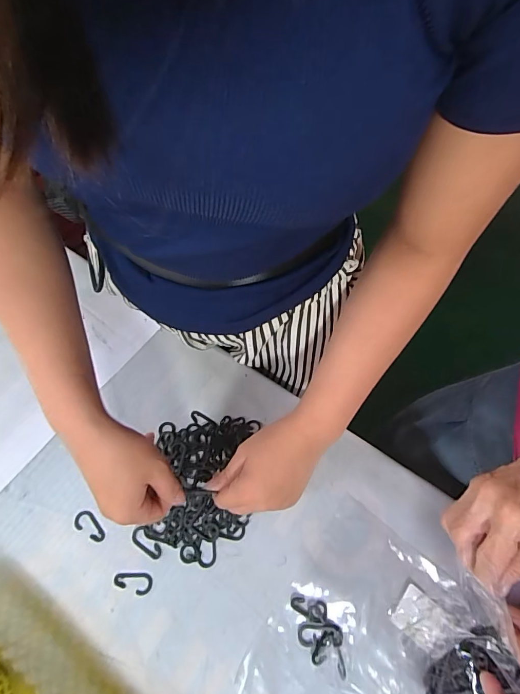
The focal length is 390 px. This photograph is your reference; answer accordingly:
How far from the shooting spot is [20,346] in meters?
0.291

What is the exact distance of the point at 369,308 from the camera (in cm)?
31.5

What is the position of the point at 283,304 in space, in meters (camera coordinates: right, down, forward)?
(0.020, -0.037, 0.333)

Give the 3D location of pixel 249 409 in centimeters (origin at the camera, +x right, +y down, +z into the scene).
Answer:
(-1.2, 7.3, 47.0)

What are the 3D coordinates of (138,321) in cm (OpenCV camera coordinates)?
(-15.5, -3.4, 51.3)

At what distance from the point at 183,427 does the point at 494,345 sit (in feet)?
5.257

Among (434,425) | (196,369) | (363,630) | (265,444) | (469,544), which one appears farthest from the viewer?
(434,425)

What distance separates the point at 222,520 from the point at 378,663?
7.63 inches

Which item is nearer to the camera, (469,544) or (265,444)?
(469,544)

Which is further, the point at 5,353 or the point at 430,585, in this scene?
the point at 5,353

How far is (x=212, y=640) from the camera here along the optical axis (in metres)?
0.385

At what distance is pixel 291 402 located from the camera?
470mm

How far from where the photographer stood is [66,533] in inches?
16.42

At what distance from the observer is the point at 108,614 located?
0.390 metres

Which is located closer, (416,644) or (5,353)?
(416,644)

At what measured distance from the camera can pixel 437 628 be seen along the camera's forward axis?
376mm

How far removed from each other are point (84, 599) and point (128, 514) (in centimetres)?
14.2

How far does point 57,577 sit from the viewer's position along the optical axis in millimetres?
402

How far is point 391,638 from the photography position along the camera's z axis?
380mm

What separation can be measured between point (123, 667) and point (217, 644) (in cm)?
8.5

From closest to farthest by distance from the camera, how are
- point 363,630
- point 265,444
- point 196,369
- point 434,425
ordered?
point 265,444 → point 363,630 → point 196,369 → point 434,425

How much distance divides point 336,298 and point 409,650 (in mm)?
337

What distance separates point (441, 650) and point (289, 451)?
0.795 ft
